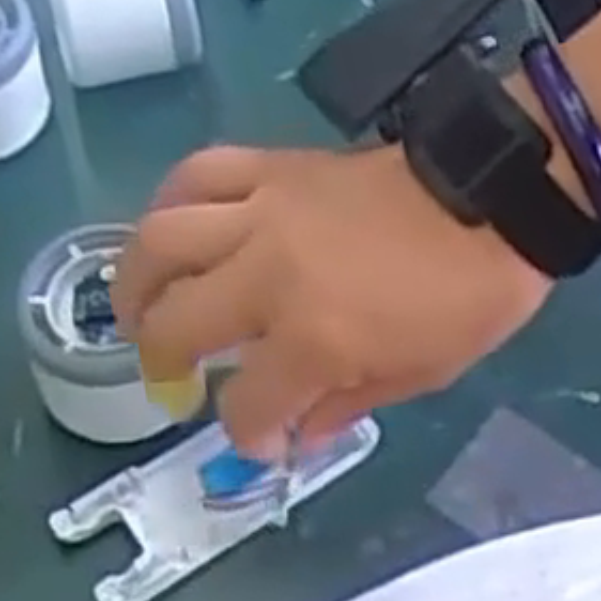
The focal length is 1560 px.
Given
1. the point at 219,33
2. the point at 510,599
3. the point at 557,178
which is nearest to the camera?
the point at 557,178

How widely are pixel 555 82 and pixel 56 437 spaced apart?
0.696ft

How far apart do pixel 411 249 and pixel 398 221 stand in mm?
10

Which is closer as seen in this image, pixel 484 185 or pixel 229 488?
pixel 484 185

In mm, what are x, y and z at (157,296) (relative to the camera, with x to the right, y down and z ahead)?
(-44, -1, 475)

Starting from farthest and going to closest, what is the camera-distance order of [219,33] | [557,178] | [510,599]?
1. [219,33]
2. [510,599]
3. [557,178]

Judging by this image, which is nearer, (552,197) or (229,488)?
(552,197)

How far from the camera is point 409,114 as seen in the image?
462mm

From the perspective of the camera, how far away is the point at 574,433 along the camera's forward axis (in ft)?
1.756

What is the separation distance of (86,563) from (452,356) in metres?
0.142

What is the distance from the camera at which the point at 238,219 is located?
0.465 m

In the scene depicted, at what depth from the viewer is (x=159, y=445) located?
0.524 m

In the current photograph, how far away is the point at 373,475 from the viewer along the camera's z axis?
52.7 centimetres

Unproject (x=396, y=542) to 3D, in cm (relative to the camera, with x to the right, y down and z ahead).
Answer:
(3.1, 7.8, 51.6)

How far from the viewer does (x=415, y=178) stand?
1.488ft

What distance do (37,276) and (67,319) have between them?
0.019 meters

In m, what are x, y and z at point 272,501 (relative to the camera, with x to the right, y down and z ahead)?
(-0.009, 0.064, 0.511)

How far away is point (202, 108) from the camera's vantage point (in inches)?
24.64

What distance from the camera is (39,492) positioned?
522 millimetres

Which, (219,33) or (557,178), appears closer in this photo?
(557,178)

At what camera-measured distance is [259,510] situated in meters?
0.512

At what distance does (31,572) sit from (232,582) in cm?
6.5
